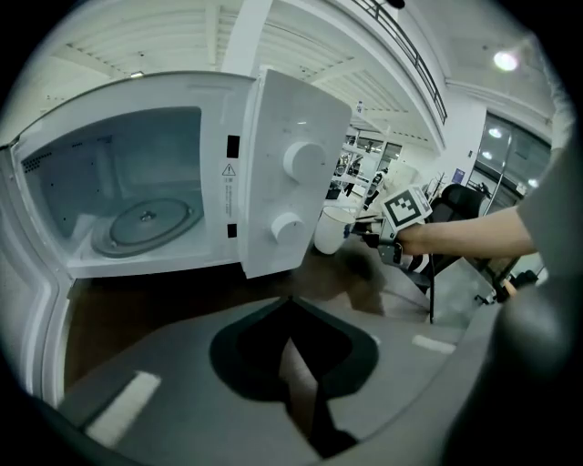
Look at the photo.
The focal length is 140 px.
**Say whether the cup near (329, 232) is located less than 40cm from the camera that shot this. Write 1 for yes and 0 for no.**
1

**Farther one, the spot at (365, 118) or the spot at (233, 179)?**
the spot at (365, 118)

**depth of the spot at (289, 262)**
20.8cm

